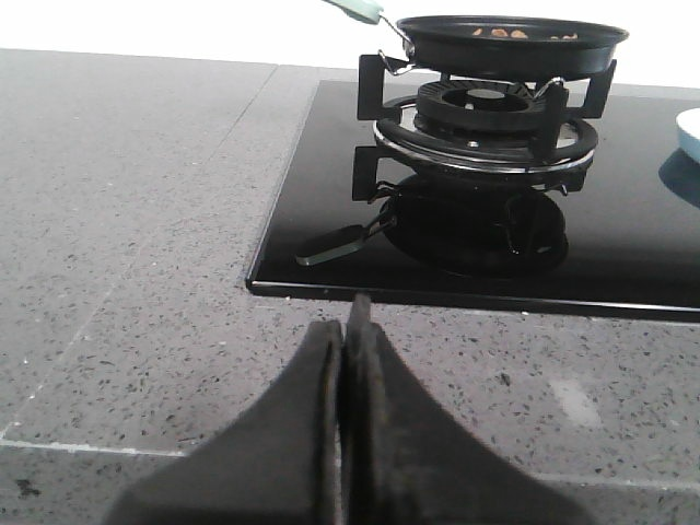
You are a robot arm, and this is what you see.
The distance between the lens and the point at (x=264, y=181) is 0.36 m.
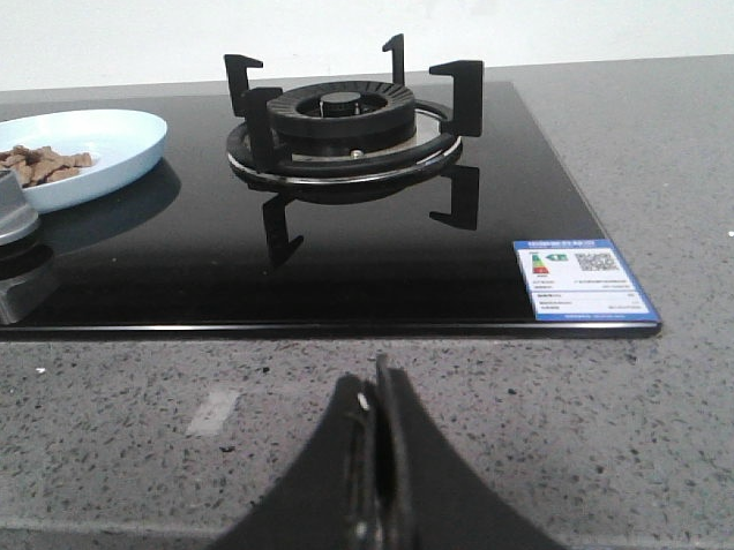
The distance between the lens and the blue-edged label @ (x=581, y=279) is 0.25 m.
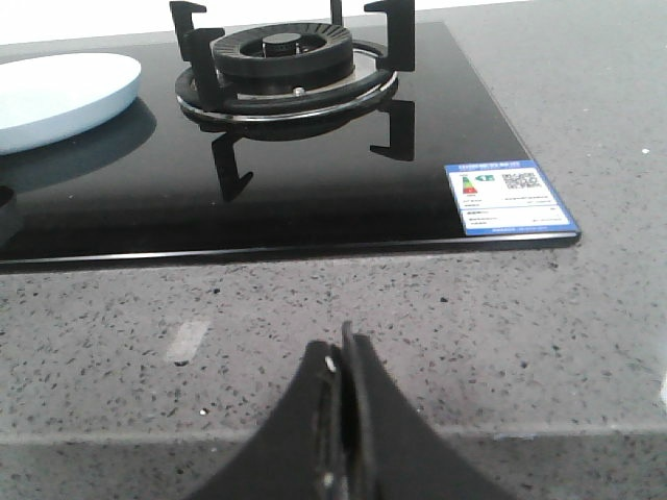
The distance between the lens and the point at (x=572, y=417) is 0.15 m.
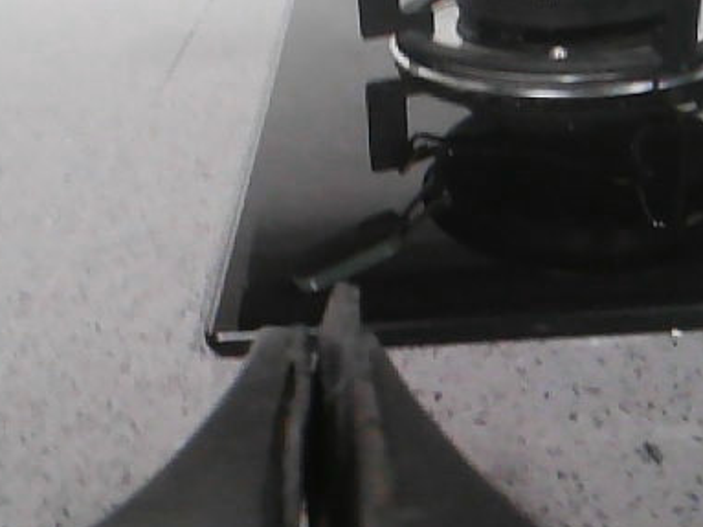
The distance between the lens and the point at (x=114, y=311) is 0.28 m.
